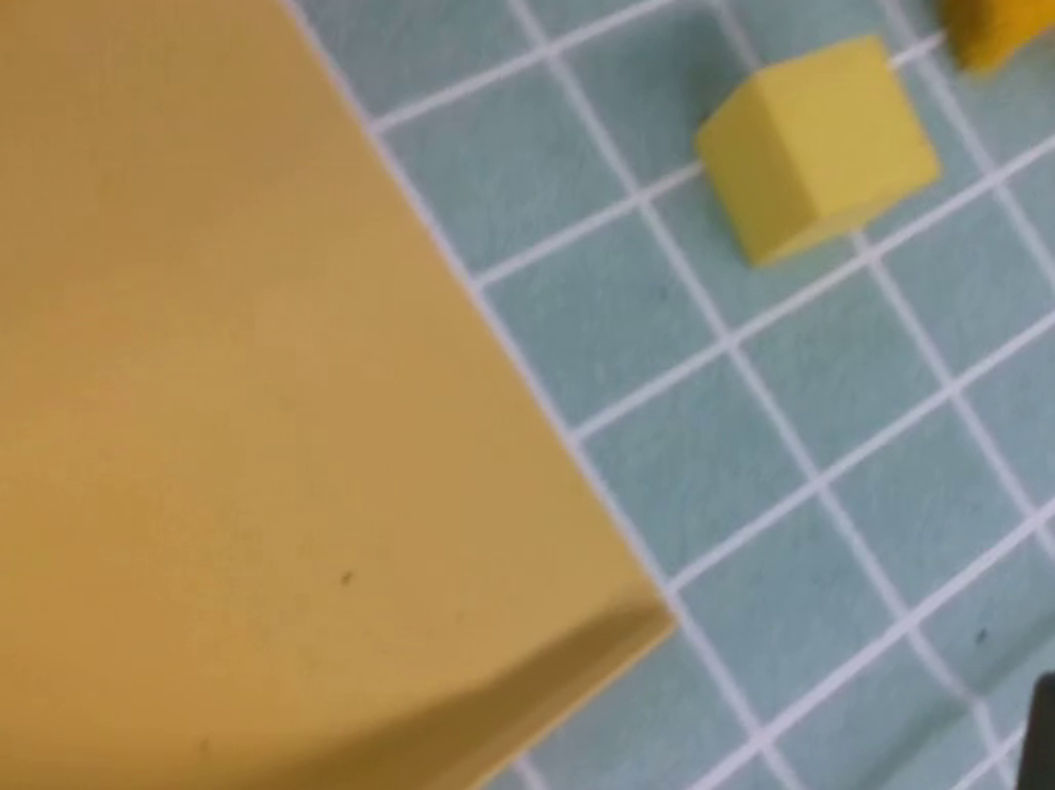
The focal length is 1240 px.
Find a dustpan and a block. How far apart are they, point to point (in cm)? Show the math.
Dustpan: pixel (249, 468), depth ≈ 25.1 cm
Block: pixel (822, 148), depth ≈ 27.5 cm
Difference in the image plane ≈ 13.8 cm
Depth difference = 27.5 - 25.1 = 2.4 cm
Distance = sqrt(difference in the image plane^2 + depth difference^2) = sqrt(13.8^2 + 2.4^2) = 14.0 cm
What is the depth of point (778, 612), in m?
0.286
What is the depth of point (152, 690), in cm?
23.7
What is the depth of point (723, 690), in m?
0.278
